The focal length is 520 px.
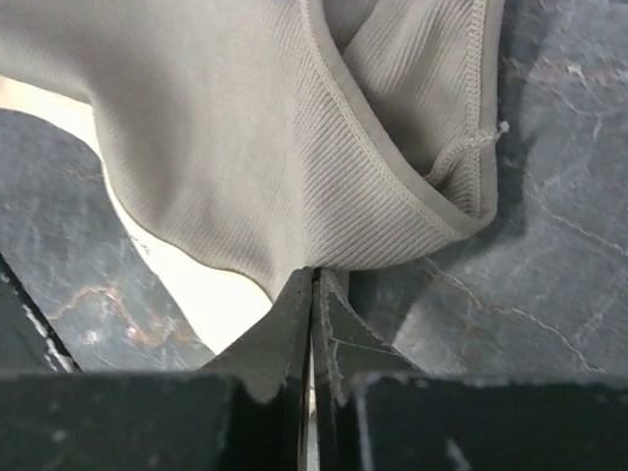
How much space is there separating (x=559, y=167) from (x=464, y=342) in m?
0.061

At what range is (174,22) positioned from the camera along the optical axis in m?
0.188

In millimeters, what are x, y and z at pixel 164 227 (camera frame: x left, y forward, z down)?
(55, 190, -3)

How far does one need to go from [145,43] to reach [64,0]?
1.33 inches

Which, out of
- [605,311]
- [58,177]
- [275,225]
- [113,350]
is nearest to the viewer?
[605,311]

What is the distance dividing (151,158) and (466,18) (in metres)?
0.117

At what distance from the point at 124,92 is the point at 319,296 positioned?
119 mm

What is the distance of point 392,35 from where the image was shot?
6.31 inches

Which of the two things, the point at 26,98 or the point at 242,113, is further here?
the point at 26,98

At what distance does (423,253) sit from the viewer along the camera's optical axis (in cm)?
15.3

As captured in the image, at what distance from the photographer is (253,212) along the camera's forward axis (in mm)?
184

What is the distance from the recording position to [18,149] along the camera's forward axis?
1.067 ft

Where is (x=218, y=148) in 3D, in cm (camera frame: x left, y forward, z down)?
(3.5, 18.8, -3.2)

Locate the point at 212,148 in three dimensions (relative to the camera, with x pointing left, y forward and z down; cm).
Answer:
(3.7, 19.0, -3.2)

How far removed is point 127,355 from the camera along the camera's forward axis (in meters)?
0.257

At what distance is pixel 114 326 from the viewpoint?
10.37 inches

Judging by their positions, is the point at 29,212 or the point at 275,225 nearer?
the point at 275,225

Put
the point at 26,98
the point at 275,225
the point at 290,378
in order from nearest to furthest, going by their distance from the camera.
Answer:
the point at 290,378 → the point at 275,225 → the point at 26,98

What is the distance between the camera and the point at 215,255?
0.189m

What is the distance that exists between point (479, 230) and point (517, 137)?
31 millimetres

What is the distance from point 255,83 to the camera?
174 mm

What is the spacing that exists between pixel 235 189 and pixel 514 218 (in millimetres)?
95
